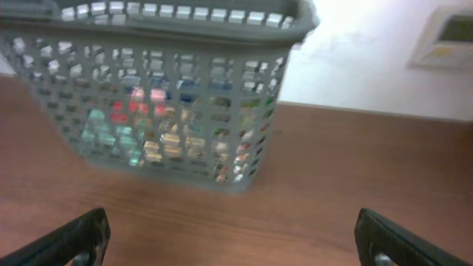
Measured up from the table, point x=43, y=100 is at 14.4 cm.
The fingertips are 24.3 cm off the table.
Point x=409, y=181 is 0.0 cm above the table.
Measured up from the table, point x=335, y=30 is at 19.7 cm.
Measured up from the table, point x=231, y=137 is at 13.7 cm.
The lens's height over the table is 32.8 cm.
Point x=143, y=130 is 12.2 cm above the table.
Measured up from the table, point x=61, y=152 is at 0.0 cm.
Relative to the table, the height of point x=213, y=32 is 27.1 cm.
